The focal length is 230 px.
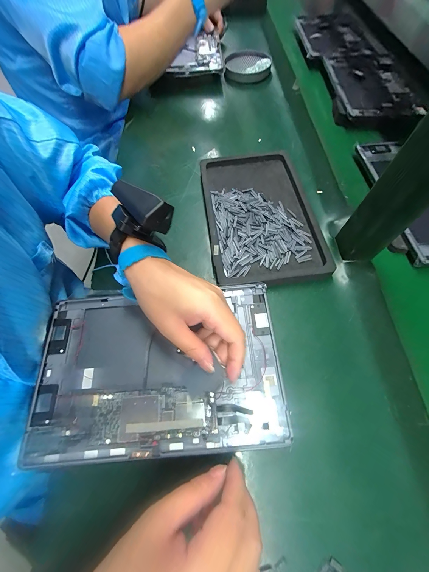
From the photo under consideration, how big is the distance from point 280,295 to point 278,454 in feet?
0.578

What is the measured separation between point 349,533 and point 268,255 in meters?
0.291

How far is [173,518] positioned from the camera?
0.149 m

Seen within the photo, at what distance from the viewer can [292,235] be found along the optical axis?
0.336 metres

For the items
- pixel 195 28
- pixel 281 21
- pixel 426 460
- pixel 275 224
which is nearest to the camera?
pixel 426 460

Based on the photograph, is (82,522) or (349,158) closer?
(82,522)

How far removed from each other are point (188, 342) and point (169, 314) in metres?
0.032

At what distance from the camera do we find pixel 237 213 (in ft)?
1.156

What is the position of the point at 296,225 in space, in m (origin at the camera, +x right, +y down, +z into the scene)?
(0.122, -0.089, 0.345)

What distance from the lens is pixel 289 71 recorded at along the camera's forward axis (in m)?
0.565

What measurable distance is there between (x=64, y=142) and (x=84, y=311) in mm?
192

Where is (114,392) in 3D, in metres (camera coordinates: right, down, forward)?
(-0.103, 0.110, 0.242)

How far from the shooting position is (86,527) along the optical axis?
210mm

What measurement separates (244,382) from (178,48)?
673mm

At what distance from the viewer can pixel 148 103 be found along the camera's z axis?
56.7 centimetres

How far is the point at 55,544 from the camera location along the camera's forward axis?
0.197 meters

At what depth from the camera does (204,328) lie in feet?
0.815

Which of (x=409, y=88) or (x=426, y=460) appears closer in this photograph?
(x=426, y=460)

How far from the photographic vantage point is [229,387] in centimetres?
24.1

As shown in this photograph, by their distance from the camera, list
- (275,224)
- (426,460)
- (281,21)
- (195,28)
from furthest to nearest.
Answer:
(281,21)
(195,28)
(275,224)
(426,460)

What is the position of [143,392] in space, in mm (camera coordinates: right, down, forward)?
(-73, 110, 241)

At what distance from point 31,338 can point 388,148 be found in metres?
0.622

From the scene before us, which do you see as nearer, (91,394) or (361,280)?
(91,394)
